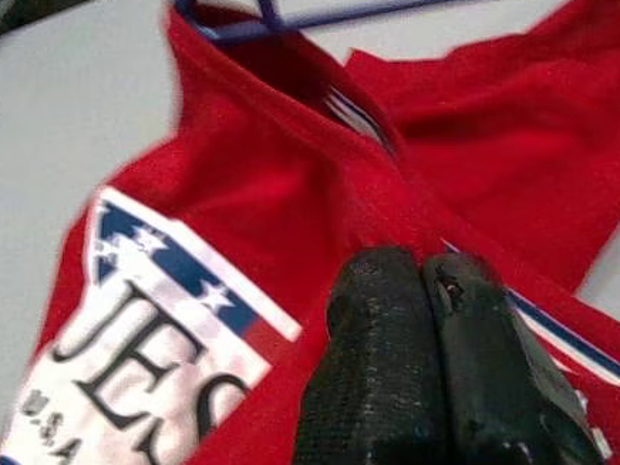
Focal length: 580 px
Guess how far the surface at (437, 242) is from the lens. Answer: About 4.3 inches.
is the surface at (532, 61) further away than 8 inches from cam
Write 1 for yes and 0 for no. Answer: 1
For this image, is the surface at (70, 364) less than 4 inches away from the camera? Write 1 for yes and 0 for no. Answer: 0
Say how far the surface at (87, 407) is from the surface at (270, 292). Answer: My estimate is 2.6 inches.
The surface at (148, 390) — depth? Answer: Maybe 7.3 inches.
Depth reading at the surface at (270, 292)? Answer: Maybe 7.7 inches.
Roughly how far is the surface at (532, 61) from the surface at (165, 351) in the actual scene? Answer: 8.5 inches
